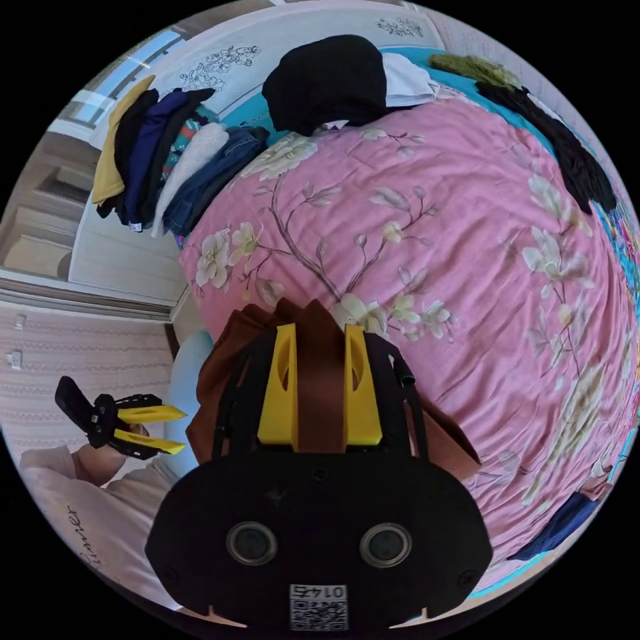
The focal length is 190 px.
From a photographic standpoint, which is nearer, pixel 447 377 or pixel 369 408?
pixel 369 408

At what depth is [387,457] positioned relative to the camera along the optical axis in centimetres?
4.7

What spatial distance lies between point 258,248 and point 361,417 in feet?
0.858

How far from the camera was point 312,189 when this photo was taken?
0.769 ft

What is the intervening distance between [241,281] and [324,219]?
0.150m

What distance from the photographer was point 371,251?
0.645ft

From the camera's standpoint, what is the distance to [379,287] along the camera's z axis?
19.1 cm

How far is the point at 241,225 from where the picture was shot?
27.1cm

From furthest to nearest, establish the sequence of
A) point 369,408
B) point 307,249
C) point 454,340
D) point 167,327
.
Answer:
point 167,327 → point 307,249 → point 454,340 → point 369,408

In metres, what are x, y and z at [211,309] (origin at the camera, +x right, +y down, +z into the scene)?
(-0.185, -0.029, 0.296)

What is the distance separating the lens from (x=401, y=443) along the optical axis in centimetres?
5.5

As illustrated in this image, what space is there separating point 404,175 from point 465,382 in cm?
26.7

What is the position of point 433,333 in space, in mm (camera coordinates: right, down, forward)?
(119, 8, 172)

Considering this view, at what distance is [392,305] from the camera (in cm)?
18.6

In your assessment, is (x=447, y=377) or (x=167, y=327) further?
(x=167, y=327)

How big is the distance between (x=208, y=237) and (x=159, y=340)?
1338 millimetres

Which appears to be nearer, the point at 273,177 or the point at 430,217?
the point at 430,217

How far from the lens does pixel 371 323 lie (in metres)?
0.193

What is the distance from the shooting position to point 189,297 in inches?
49.19

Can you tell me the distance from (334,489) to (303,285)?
0.691ft

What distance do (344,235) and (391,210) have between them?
6.7 cm

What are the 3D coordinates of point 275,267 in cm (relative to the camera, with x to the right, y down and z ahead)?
(-5.8, -8.0, 24.3)

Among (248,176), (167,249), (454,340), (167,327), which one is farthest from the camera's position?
(167,327)
